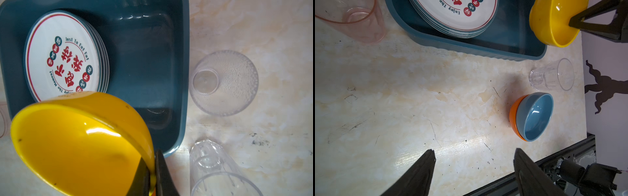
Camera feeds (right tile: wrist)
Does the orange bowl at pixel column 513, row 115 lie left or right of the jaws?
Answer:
Right, that's it.
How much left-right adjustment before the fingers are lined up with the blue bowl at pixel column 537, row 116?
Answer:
From here, 18.3cm right.
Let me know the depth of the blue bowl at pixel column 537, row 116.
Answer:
Its depth is about 30.8cm.
